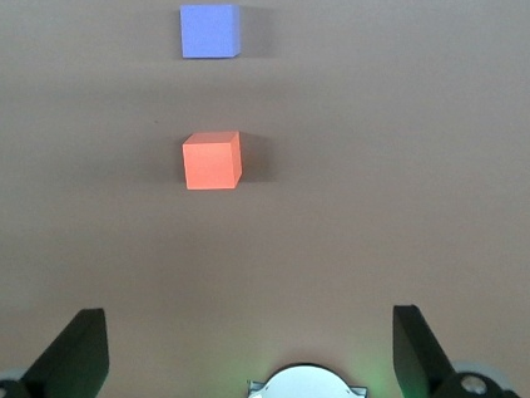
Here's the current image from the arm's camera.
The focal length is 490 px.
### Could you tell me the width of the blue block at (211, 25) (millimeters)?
Roughly 67 mm.

